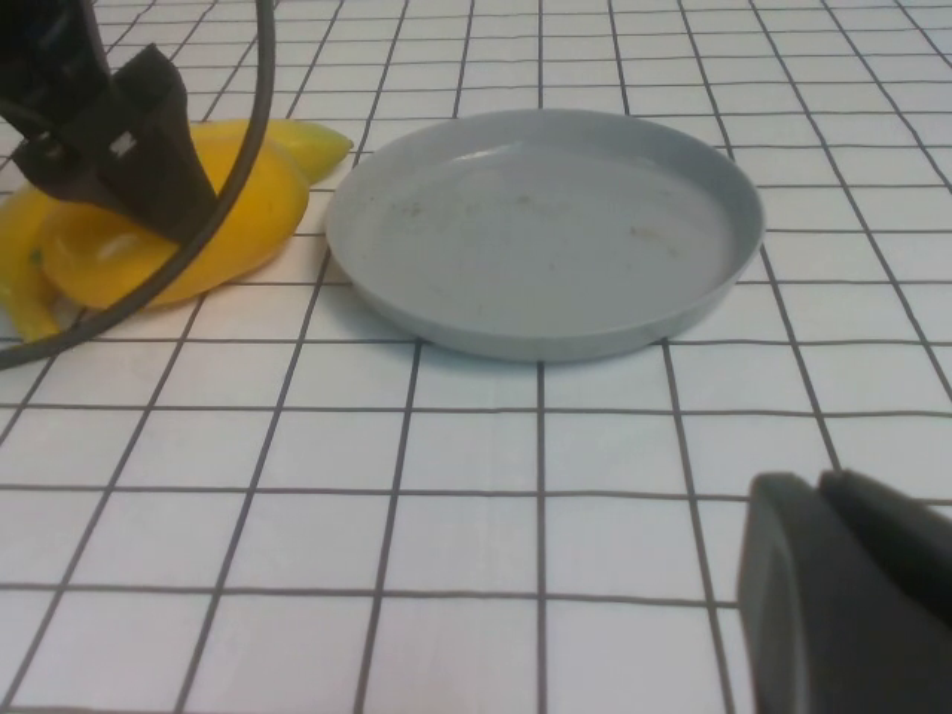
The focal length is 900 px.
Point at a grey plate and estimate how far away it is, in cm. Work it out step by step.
Position in the image: (543, 240)
Endpoints: (326, 235), (762, 235)
Size in the image = 762 - 326 = 436 px
Actual size ≈ 18.9 cm
Depth = focal length × actual size / size in the image = 900 × 18.9 / 436 = 39.0 cm
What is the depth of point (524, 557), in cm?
28.3
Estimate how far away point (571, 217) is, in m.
0.43
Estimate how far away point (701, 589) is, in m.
0.27
